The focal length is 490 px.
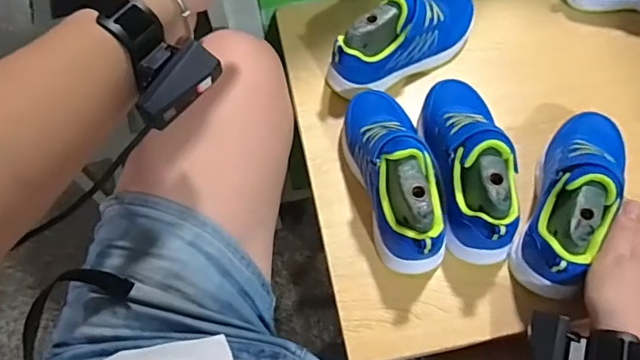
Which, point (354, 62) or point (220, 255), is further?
point (354, 62)

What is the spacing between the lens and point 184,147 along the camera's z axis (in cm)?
47.4

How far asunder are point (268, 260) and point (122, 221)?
0.168 meters

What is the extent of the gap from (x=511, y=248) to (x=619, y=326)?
119 mm

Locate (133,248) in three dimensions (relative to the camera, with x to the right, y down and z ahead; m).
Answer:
(-0.166, 0.061, 0.439)

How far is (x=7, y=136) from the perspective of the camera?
0.296m

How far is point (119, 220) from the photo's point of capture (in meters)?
0.451

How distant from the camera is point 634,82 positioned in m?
0.601

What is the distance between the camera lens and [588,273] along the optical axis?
430 millimetres

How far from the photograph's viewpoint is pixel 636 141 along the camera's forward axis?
22.25 inches

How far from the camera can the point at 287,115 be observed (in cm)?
57.9

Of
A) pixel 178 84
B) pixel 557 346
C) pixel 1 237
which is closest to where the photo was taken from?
pixel 1 237

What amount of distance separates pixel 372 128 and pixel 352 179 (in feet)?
0.244

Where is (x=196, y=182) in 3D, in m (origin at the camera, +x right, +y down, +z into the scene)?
(-0.119, 0.002, 0.473)

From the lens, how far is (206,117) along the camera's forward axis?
0.485 metres

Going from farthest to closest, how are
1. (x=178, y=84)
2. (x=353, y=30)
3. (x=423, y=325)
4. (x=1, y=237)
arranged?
(x=353, y=30) → (x=423, y=325) → (x=178, y=84) → (x=1, y=237)

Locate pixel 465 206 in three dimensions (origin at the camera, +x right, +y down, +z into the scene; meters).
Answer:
(0.137, 0.025, 0.463)

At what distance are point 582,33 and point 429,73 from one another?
214 millimetres

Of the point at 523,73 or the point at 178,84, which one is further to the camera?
the point at 523,73

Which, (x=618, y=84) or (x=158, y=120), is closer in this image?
(x=158, y=120)

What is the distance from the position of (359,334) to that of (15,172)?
32.1 cm

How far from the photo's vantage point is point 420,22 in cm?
55.9

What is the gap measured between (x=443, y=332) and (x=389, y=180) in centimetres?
15.4
